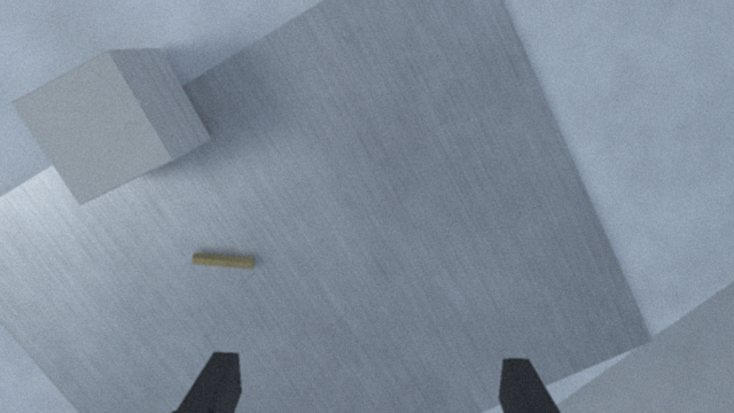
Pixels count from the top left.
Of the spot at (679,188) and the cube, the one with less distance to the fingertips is the cube.
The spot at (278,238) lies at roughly 324 mm from the camera.
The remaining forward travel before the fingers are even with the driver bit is 154 mm.
